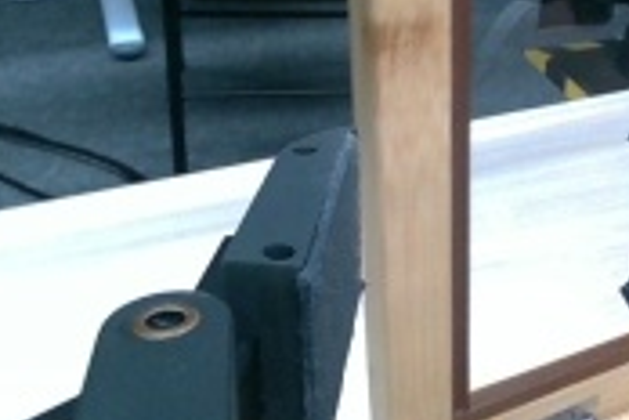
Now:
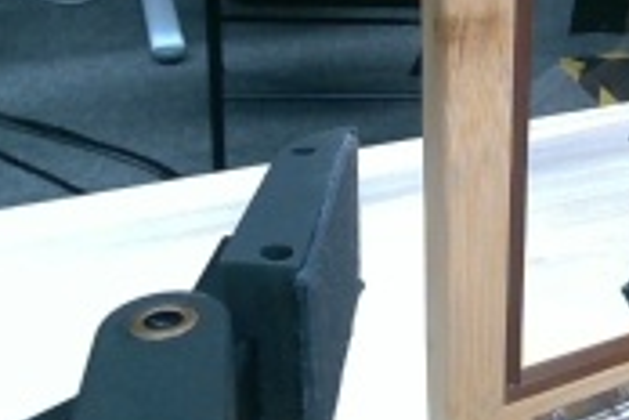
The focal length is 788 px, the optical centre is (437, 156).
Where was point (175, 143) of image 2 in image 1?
[135, 141]
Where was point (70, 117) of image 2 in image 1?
[25, 117]
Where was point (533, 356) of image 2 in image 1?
[481, 379]
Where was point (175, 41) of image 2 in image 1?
[134, 37]
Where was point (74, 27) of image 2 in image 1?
[28, 24]
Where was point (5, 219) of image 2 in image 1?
out of view
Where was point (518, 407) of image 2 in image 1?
out of view
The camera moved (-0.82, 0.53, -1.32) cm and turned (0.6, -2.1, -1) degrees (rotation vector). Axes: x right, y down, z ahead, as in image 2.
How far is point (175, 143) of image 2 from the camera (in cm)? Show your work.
Same point in image 1: (135, 141)
Lens distortion: small
With the camera's turn undone = (135, 141) rotated by (-0.6, 2.1, 1) degrees = (168, 144)
Shift in x = 168 - 175 = -7 px, too small to triangulate
Depth by eye ~ 142.5 cm
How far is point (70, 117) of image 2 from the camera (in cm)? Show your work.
Same point in image 1: (25, 117)
Lens distortion: small
With the camera's turn undone = (25, 117) rotated by (-0.6, 2.1, 1) degrees = (62, 119)
Shift in x = 62 - 70 = -8 px, too small to triangulate
Depth by eye ~ 143.9 cm
